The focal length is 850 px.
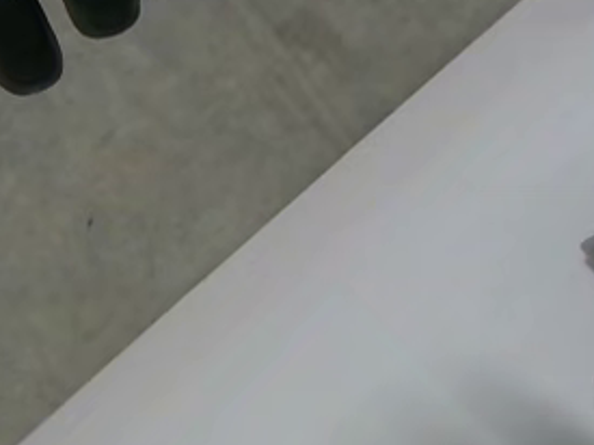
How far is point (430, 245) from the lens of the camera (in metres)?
0.481

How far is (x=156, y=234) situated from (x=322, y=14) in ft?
0.771

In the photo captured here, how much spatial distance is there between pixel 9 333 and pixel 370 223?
33.0 cm

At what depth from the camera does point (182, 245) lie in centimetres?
73.3

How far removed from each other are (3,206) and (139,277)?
123 mm

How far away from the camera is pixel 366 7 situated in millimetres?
740

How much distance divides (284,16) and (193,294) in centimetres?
24.8

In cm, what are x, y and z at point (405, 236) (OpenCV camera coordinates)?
(6.6, 0.9, 51.3)

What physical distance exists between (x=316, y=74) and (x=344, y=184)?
11.6 centimetres

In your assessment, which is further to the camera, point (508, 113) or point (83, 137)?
point (83, 137)

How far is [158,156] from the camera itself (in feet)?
2.350

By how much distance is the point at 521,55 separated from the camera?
637mm

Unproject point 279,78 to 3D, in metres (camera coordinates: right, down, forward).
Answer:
(-0.014, -0.122, 0.731)

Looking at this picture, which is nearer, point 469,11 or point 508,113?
point 508,113

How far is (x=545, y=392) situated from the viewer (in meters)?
0.317

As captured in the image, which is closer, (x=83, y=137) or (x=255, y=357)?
(x=255, y=357)

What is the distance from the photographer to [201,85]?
2.347 ft

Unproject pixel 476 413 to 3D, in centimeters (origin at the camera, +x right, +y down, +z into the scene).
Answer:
(7.2, 7.7, 33.4)

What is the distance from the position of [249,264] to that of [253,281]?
0.149 feet

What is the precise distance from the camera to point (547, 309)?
356 millimetres

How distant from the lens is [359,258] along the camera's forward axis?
1.762ft
